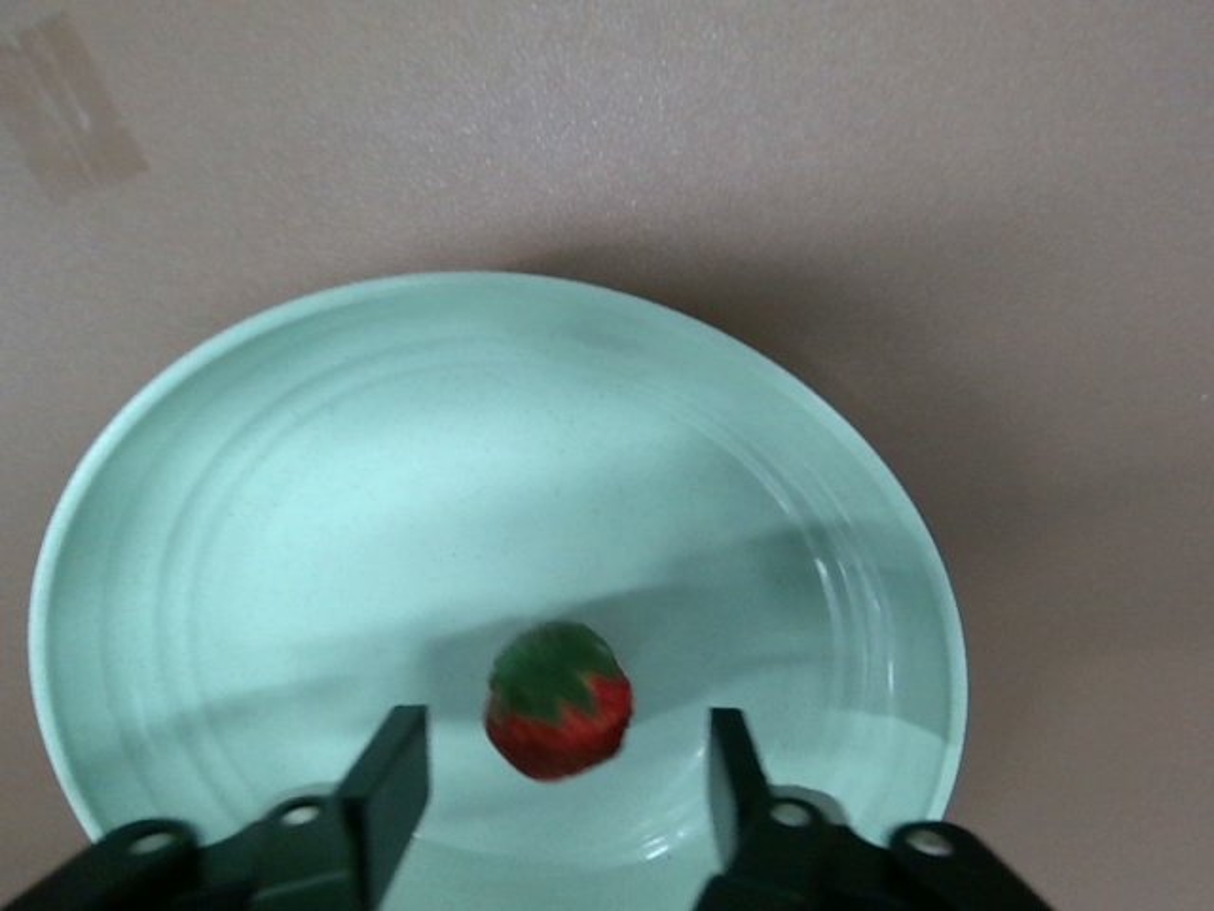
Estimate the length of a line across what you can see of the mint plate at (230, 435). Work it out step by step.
Physical span ≈ 18.3 cm
Edge pixels: (33, 592), (951, 592)
Apparent span = 951 − 33 = 918 px
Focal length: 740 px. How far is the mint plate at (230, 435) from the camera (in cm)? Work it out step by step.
Distance from the camera = focal length × physical span ÷ apparent span = 740 × 18.3 ÷ 918 = 14.8 cm
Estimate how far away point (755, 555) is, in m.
0.165
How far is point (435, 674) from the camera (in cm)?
17.8
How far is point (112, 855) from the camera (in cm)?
10.1
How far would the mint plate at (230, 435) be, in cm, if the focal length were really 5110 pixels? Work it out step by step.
Distance from the camera = focal length × physical span ÷ apparent span = 5110 × 18.3 ÷ 918 = 101.9 cm
